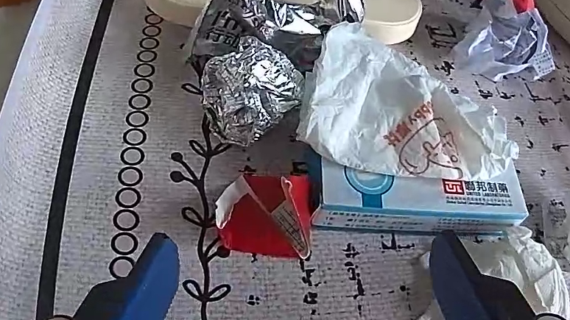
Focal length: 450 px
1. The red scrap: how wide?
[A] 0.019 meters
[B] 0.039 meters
B
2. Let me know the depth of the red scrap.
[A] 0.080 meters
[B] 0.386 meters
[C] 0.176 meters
C
